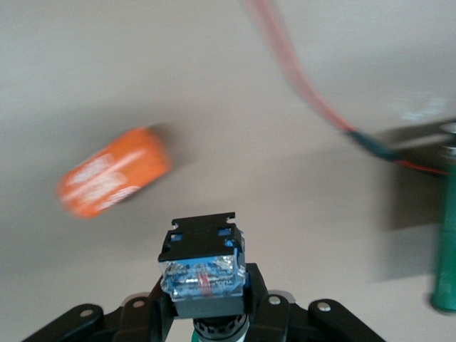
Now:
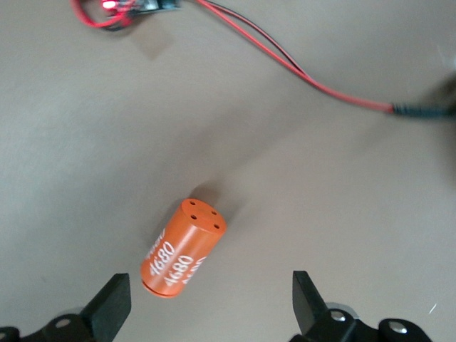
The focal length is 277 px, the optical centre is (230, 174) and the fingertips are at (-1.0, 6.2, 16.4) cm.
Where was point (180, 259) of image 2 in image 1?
[114, 175]
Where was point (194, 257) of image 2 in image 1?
[130, 180]
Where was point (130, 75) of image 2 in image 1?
out of view
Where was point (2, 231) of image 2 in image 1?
out of view
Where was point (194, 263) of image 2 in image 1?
[126, 186]
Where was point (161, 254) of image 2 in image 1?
[94, 165]
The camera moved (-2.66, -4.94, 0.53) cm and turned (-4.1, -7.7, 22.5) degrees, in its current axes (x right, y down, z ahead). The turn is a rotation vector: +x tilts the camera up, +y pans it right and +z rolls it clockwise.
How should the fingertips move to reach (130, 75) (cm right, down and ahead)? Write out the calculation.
In image 1: out of view, so can't triangulate
Depth ≈ 20.5 cm
Right of the camera = (x - centre x) × depth / focal length = (130 - 230) × 20.5 / 277 = -7.4 cm
Down from the camera = (y - centre y) × depth / focal length = (75 - 174) × 20.5 / 277 = -7.3 cm
From the fingertips = (right, down, depth) - fingertips = (-7.4, -7.3, 20.5) - (-1.0, 6.2, 16.4) = (-6.4, -13.5, 4.1) cm
Would closing now pinch that exact spot? no
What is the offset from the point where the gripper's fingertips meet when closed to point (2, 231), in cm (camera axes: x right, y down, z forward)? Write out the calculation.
In image 1: out of view, so can't triangulate
Depth ≈ 24.6 cm
Right of the camera ≈ -20.5 cm
Down from the camera ≈ 5.1 cm
From the fingertips = (right, down, depth) - fingertips = (-20.5, 5.1, 24.6) - (-1.0, 6.2, 16.4) = (-19.5, -1.1, 8.2) cm
Would closing now pinch that exact spot? no
